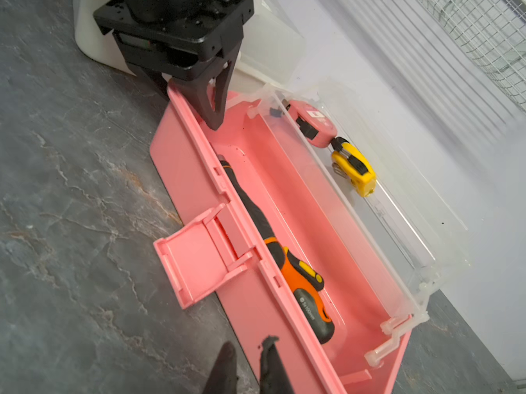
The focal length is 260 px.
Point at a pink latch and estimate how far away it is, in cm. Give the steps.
Pixel: (205, 254)
Opposite edges: (168, 276), (243, 230)
Span in the image = √((243 - 168)² + (276 - 230)²) = 88 px
Physical span ≈ 6.3 cm
Distance from the camera = focal length × physical span / span in the image = 260 × 6.3 / 88 = 18.6 cm
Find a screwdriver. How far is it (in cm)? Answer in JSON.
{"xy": [304, 281], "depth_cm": 24.0}
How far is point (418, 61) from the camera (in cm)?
49.0
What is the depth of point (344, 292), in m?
0.279
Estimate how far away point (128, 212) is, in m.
0.213
